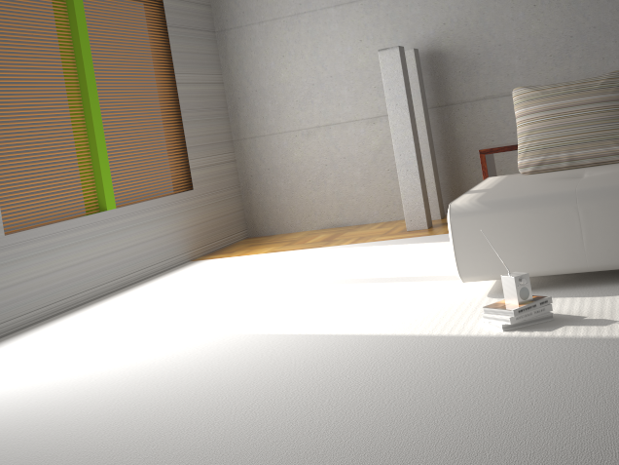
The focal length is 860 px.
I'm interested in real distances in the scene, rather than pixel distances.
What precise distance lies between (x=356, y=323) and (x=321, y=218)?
4696 millimetres

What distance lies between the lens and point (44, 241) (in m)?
6.33

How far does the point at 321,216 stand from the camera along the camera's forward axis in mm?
9264

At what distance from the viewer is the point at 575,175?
5.31 metres

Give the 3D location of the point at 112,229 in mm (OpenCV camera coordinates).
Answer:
(-1642, -26, 7158)

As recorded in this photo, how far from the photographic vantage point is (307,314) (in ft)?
16.5

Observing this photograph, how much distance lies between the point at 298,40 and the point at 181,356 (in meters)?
5.30

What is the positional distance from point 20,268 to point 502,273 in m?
3.36

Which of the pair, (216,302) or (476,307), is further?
(216,302)

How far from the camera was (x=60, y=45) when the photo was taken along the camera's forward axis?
702 centimetres

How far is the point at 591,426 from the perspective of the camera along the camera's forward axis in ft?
8.97

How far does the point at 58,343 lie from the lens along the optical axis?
17.5 ft

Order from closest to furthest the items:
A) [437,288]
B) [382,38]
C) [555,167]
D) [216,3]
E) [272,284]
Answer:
[437,288]
[555,167]
[272,284]
[382,38]
[216,3]

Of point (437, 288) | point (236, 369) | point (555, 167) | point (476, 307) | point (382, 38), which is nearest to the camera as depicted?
point (236, 369)

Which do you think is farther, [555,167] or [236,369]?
[555,167]

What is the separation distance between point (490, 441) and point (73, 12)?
5.46 m

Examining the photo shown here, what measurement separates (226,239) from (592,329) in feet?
18.7

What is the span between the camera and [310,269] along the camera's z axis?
6658mm

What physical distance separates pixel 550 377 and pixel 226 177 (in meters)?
6.34

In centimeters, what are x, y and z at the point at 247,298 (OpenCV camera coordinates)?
(-42, 44, 584)

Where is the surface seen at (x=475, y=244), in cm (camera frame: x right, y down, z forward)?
(89, 6, 471)

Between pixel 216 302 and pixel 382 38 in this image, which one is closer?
pixel 216 302

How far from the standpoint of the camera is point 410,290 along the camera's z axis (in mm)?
5267
